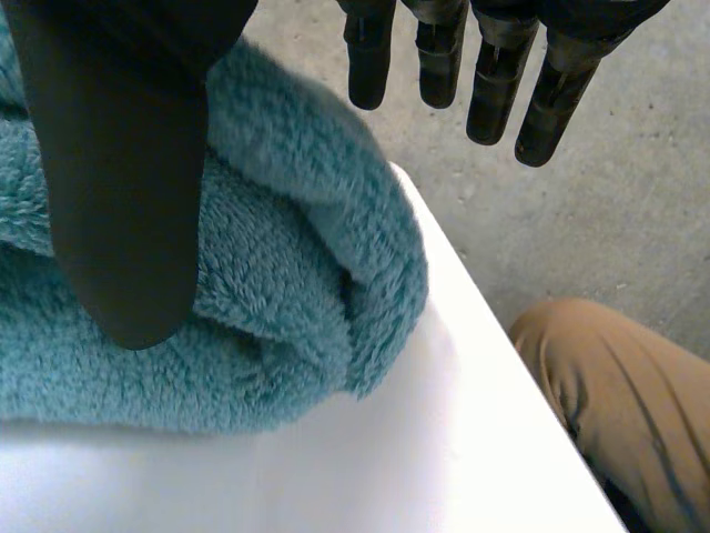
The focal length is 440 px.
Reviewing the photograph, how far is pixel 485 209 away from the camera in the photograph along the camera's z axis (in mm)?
595

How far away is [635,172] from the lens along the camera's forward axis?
585mm

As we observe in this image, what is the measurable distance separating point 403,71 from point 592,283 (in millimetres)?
438

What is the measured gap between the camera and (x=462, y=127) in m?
0.54

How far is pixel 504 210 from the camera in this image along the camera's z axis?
0.60m

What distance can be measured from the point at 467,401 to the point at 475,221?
0.45 m

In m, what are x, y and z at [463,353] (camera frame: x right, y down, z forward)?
(0.054, 0.044, 0.212)

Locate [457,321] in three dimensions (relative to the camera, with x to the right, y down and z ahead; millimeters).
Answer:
(58, 32, 239)

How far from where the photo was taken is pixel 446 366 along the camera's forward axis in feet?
0.64

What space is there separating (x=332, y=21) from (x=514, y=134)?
0.26 metres

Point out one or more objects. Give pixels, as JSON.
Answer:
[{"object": "towel", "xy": [300, 255]}]

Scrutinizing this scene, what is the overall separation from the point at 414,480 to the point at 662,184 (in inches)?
25.30

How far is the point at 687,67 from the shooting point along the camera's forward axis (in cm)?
52.2

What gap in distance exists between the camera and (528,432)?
7.15 inches

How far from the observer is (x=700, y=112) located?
55.0cm

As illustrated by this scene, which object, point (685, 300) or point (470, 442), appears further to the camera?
point (685, 300)

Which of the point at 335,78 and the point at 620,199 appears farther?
the point at 620,199

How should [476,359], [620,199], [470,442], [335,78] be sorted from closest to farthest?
[470,442], [476,359], [335,78], [620,199]
